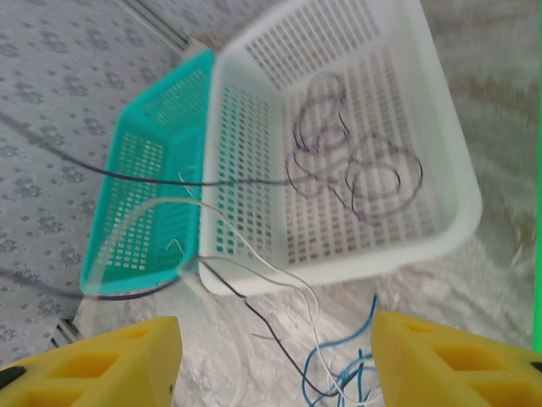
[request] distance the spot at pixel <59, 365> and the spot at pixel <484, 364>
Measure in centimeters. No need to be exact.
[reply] 9
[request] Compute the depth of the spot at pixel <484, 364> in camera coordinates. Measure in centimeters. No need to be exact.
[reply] 7
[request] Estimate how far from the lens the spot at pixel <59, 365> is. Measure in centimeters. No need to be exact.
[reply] 7
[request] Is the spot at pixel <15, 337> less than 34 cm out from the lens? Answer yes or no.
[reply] No.
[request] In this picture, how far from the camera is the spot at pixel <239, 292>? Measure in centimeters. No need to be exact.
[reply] 31
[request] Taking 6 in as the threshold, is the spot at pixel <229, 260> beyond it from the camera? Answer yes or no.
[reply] Yes.
